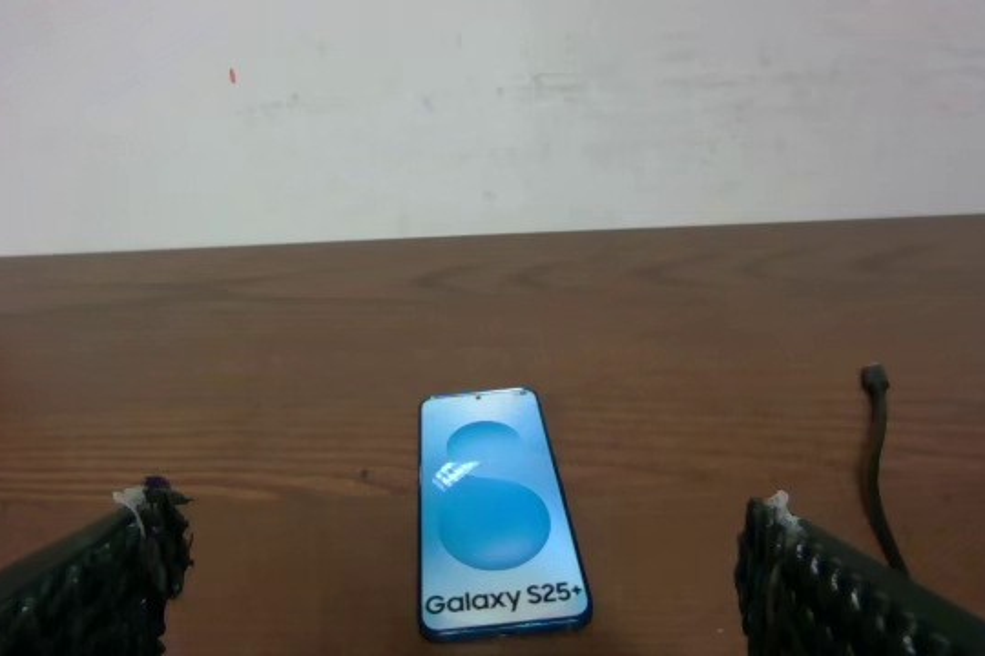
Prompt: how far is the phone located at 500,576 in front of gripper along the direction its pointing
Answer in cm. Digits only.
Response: 11.7

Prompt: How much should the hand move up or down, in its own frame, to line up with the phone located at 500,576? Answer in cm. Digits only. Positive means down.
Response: 14.3

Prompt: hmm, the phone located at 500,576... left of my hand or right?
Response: right

